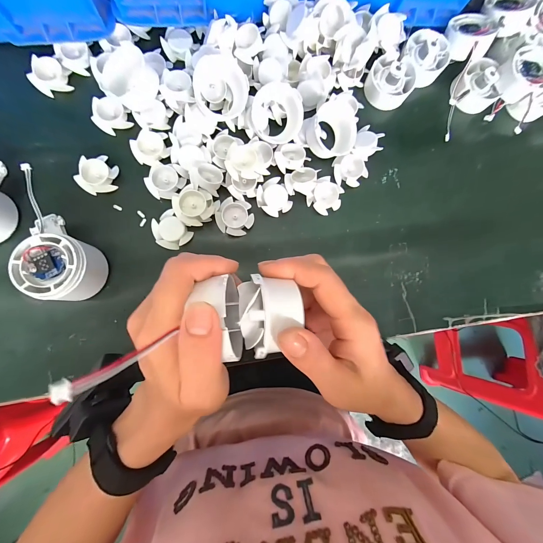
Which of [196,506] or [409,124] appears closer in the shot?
[196,506]

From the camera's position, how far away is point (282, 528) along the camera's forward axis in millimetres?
176

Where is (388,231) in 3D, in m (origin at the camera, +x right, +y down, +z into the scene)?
(0.139, -0.047, 0.308)

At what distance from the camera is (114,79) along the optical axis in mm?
268

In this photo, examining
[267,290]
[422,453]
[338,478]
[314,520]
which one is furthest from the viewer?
[422,453]

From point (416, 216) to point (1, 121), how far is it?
0.472 meters

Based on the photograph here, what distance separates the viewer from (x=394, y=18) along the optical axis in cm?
28.7

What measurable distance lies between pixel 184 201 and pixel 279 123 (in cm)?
14.2

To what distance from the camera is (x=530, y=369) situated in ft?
2.242

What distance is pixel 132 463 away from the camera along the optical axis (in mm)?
180

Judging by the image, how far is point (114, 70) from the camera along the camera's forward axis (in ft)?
0.877

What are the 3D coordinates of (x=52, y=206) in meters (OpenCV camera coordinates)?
(-0.235, -0.069, 0.277)

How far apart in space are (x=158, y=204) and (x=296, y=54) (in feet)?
0.771

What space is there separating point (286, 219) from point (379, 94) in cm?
18.4

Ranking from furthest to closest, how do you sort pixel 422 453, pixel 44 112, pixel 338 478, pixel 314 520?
pixel 44 112 > pixel 422 453 > pixel 338 478 > pixel 314 520

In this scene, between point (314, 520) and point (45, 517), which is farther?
point (45, 517)

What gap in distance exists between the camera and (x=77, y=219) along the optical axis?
0.279 meters

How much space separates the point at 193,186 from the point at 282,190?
97 millimetres

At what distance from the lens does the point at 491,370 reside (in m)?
1.089

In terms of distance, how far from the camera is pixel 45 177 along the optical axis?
278mm

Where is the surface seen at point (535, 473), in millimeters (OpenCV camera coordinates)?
(1075, 823, 1055)

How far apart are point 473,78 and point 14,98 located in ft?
1.721

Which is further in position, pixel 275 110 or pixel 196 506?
pixel 275 110
